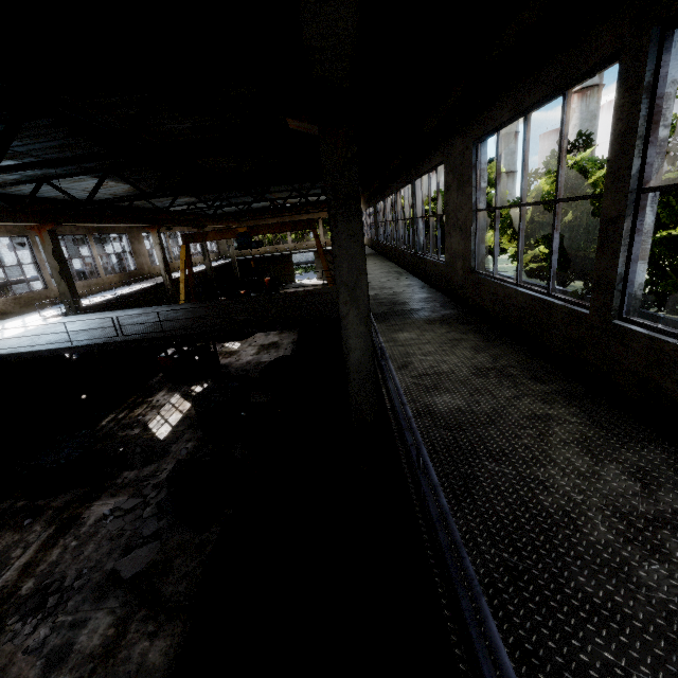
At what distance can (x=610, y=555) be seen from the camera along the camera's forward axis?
7.29 ft

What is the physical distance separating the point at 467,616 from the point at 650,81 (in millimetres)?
4491

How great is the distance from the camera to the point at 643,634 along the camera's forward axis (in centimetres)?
181

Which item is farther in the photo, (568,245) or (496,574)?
(568,245)

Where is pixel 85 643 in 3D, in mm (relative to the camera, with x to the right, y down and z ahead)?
(-4380, 5257, 5852)

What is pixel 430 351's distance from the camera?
19.5ft

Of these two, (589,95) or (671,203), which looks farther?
(589,95)

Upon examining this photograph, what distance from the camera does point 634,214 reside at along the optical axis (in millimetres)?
3391

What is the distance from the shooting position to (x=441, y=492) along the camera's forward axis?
2025 millimetres

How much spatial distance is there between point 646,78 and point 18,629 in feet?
39.2

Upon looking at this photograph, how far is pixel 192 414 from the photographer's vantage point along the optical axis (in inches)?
523

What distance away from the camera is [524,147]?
5160 millimetres

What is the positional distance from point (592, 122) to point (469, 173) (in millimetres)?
90710

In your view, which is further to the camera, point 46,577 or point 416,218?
point 416,218

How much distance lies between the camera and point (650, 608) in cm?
192

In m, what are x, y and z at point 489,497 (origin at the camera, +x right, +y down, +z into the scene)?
(1.24, 1.30, 2.78)

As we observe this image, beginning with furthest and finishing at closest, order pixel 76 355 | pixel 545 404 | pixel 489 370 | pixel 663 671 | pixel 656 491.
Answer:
pixel 76 355, pixel 489 370, pixel 545 404, pixel 656 491, pixel 663 671

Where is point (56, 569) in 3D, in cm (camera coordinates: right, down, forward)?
(-610, 498, 732)

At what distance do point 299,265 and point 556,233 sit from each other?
61.5 meters

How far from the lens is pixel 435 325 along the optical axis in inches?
287

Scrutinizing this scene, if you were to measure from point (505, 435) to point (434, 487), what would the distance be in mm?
1845

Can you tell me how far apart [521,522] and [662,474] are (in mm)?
1375

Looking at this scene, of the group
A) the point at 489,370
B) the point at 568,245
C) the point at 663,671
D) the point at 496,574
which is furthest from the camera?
the point at 568,245
